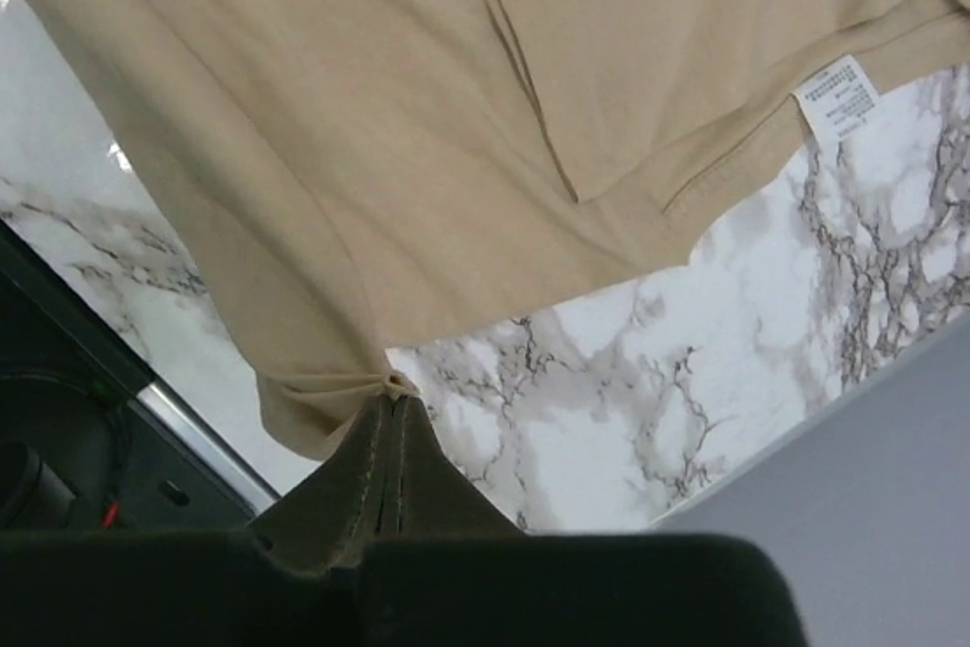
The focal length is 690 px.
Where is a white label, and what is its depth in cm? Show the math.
Location: (837, 90)
Edges: (807, 123), (870, 83)
Span in the image = √((870 − 807)² + (123 − 83)²) = 75 px
Actual span ≈ 3.1 cm
Depth = focal length × actual span / span in the image = 690 × 3.1 / 75 = 28.5 cm
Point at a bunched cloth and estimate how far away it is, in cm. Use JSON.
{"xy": [385, 160], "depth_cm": 26.0}
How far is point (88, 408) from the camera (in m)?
0.256
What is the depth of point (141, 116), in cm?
22.1
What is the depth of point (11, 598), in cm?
3.2
